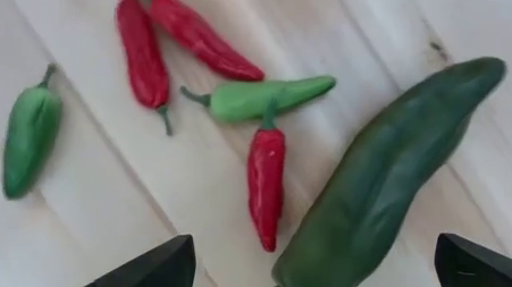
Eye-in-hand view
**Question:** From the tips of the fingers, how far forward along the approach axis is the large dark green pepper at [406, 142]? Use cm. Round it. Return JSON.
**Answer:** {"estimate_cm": 4}

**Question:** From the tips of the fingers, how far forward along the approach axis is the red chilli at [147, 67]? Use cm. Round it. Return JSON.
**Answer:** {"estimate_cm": 7}

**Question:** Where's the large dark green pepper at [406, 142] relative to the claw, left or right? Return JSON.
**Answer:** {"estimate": "right"}

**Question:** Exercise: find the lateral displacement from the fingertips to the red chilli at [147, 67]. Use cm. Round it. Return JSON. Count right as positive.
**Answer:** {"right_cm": -7}

